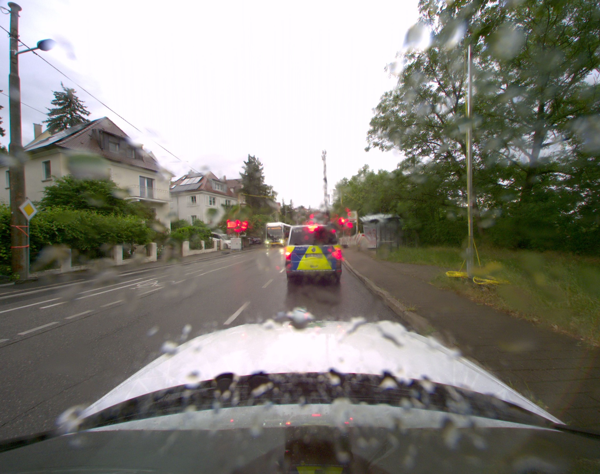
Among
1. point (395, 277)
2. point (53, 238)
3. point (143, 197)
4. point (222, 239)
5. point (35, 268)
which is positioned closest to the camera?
point (395, 277)

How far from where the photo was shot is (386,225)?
18837mm

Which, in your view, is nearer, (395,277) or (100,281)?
(395,277)

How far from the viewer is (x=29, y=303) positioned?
535 cm

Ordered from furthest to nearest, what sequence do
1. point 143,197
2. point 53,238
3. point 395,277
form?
1. point 143,197
2. point 53,238
3. point 395,277

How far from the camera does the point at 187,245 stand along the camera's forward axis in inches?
697

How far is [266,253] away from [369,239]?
8.86m

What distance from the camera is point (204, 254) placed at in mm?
19474

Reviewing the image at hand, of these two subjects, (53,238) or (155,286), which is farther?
(53,238)

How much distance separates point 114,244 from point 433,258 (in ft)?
53.3

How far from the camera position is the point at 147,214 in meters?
20.8

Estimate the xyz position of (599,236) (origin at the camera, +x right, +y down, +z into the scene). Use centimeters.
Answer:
(1222, 4, 928)

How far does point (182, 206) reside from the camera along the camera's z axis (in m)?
35.6

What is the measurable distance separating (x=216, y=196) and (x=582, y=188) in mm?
38595

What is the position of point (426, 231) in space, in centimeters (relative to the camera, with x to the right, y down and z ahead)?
(947, -30, 1739)

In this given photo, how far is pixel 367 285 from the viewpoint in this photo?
22.5ft

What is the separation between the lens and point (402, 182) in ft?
49.7

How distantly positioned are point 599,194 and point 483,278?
27.3 feet

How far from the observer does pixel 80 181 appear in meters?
13.7

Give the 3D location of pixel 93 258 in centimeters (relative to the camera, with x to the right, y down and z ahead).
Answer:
(-1020, 108, 1086)

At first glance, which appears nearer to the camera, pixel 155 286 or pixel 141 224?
pixel 155 286

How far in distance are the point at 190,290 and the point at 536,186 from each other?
58.9ft

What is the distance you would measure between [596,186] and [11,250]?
2090cm
